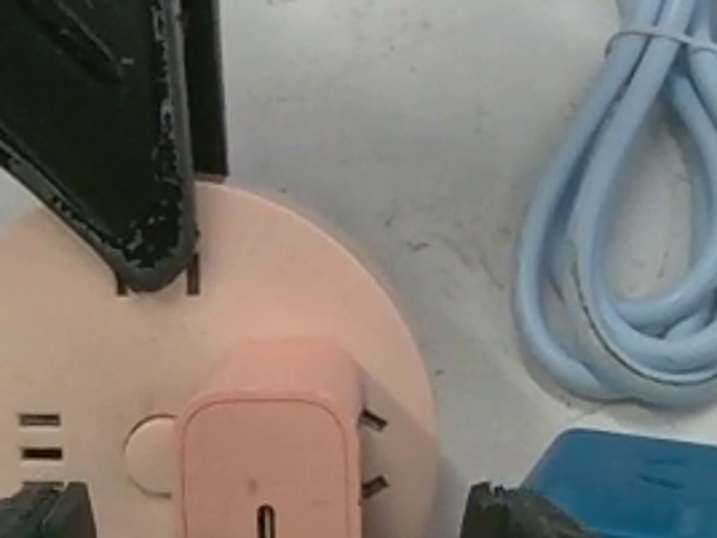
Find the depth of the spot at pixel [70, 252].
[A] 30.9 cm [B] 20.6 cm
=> [B]
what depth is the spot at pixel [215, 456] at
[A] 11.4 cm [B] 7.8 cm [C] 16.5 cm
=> [C]
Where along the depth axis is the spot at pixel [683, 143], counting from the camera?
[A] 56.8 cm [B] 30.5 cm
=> [B]
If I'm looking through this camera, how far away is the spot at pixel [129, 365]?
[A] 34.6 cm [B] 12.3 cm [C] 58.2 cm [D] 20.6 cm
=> [D]
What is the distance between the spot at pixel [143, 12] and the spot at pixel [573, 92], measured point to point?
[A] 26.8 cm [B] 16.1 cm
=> [B]
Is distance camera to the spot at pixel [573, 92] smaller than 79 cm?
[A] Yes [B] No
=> [A]
